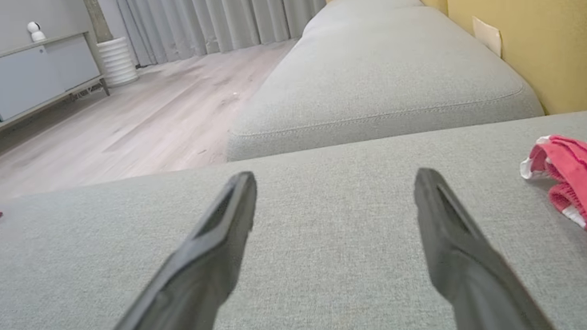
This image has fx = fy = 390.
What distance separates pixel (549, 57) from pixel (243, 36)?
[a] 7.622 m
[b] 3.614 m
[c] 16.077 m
b
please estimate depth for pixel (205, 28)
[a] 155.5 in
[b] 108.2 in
a
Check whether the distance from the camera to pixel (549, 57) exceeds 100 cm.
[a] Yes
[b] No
b
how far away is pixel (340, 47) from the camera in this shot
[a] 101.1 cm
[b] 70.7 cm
a
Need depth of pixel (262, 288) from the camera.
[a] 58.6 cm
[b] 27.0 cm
b
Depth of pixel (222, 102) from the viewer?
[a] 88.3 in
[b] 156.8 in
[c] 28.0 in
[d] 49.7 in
a
